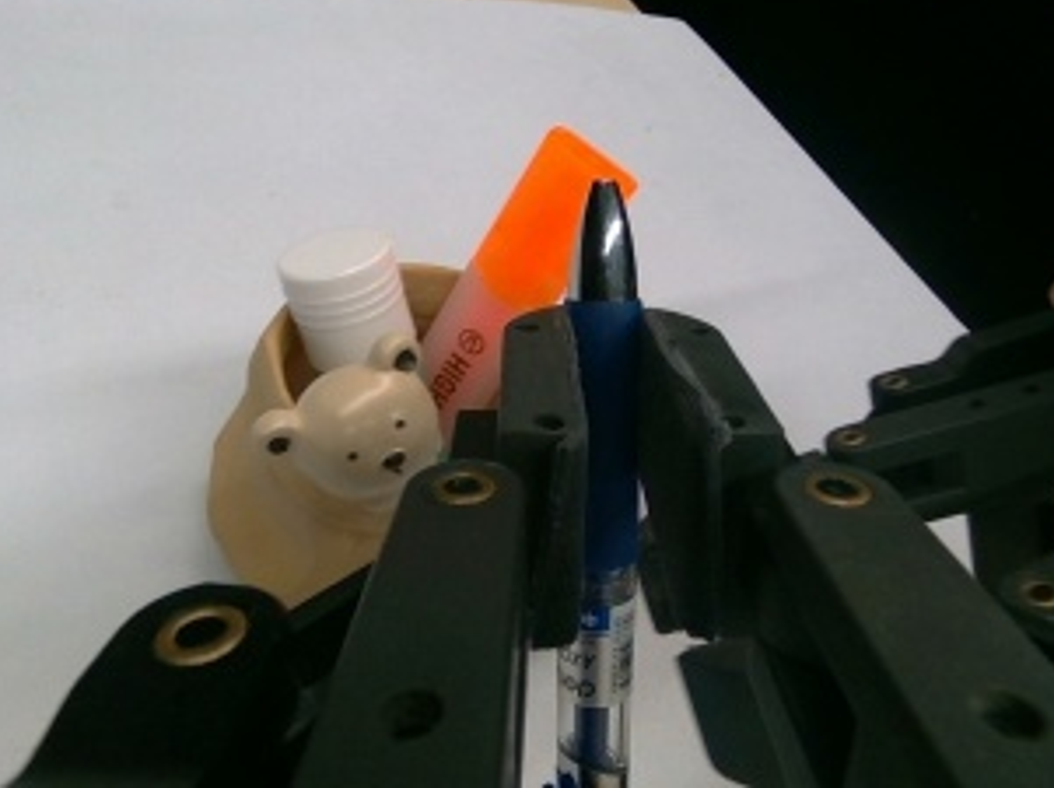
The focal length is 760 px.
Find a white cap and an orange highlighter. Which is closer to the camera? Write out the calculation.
White cap: pixel (337, 271), depth ≈ 16.1 cm
Orange highlighter: pixel (512, 278), depth ≈ 18.6 cm
Comparison: 16.1 < 18.6
Answer: white cap
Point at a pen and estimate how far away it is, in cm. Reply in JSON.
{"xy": [600, 302], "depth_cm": 9.5}
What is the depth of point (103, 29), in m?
0.316
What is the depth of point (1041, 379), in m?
0.150
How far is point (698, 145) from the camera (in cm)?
46.6
